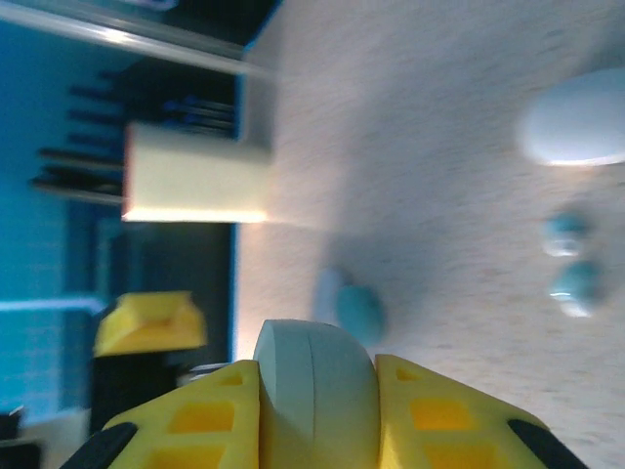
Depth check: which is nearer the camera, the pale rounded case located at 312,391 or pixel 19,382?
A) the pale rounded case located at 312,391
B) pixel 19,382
A
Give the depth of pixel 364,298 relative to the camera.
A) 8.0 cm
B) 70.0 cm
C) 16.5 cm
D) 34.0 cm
D
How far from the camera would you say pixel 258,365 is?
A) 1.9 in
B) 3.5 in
B
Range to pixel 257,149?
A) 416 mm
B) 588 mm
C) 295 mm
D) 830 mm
B
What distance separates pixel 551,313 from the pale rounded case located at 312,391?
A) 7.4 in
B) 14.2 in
A
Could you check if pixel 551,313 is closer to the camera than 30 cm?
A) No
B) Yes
B
